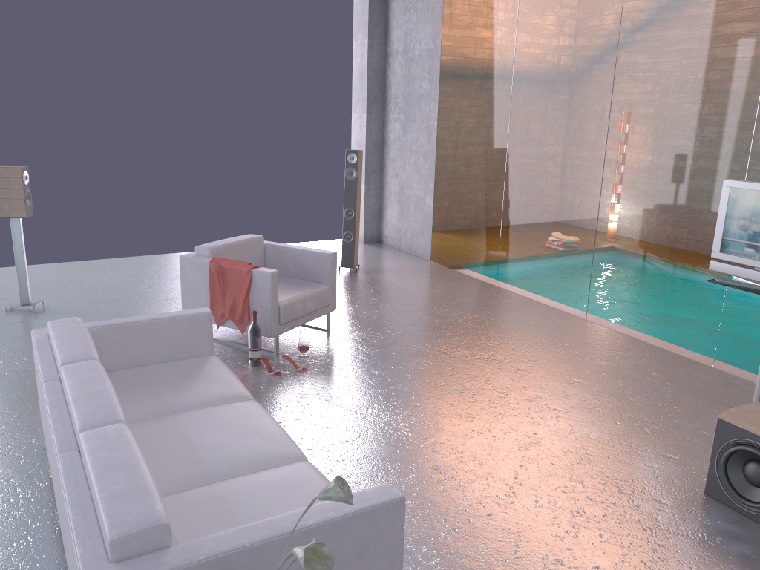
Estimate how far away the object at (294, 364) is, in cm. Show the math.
Opposite edges: (280, 354), (304, 371)
True span ≈ 22.1 cm
Span in the image = √((304 - 280)² + (371 - 354)²) = 29 px
Focal length ≈ 660 px
Depth = focal length × true span / span in the image = 660 × 22.1 / 29 = 503.0 cm
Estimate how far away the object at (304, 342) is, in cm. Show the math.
Opposite edges: (303, 329), (303, 358)
True span ≈ 23.1 cm
Span in the image = 358 - 329 = 29 px
Depth = focal length × true span / span in the image = 660 × 23.1 / 29 = 525.7 cm
